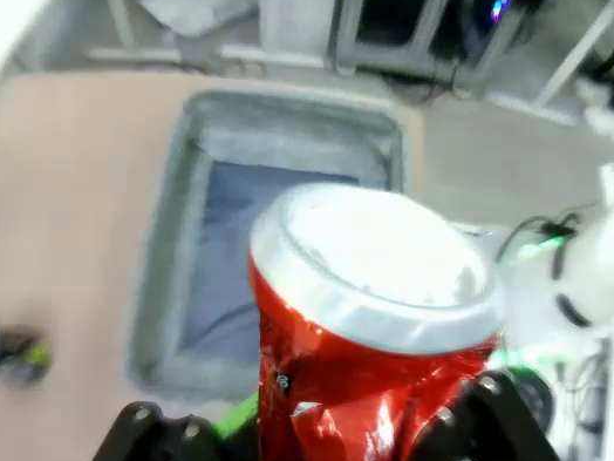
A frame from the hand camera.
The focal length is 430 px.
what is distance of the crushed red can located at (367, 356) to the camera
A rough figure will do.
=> 79 mm
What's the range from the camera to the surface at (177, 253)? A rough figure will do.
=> 410 mm
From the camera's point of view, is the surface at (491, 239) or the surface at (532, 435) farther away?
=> the surface at (491, 239)
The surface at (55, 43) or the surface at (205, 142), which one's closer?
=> the surface at (205, 142)
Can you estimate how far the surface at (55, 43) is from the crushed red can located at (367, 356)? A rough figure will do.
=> 2159 mm
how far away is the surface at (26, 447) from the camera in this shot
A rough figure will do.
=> 326 mm
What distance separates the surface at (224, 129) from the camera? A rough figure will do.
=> 447 mm
